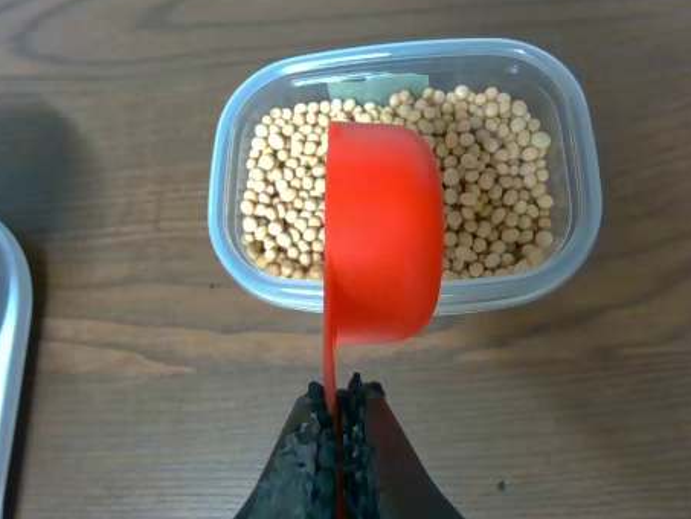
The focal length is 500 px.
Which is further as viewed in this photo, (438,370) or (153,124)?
(153,124)

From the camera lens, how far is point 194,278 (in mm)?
285

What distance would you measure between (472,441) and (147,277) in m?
0.200

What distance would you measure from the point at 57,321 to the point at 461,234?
23.8cm

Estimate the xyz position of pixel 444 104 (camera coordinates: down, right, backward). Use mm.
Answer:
(-73, 46, -233)

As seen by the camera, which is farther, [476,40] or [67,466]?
[67,466]

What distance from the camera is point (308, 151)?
23.7 cm

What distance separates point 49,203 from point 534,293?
11.59 inches

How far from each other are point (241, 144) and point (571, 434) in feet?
0.676

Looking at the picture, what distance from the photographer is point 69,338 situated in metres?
0.284

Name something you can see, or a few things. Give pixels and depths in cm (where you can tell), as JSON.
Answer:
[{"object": "red scoop", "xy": [382, 234]}, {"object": "tan beans", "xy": [491, 182], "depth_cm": 22.1}, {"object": "clear tub", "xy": [577, 243]}]

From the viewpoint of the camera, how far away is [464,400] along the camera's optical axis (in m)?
0.248

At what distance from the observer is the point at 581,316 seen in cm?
25.1

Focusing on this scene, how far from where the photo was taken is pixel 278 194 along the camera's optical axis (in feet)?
0.751

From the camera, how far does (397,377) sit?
0.836 ft

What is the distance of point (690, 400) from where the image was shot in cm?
23.4

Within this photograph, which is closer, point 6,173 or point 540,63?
point 540,63

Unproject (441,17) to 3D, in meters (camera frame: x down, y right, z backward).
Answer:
(-0.152, 0.060, -0.312)
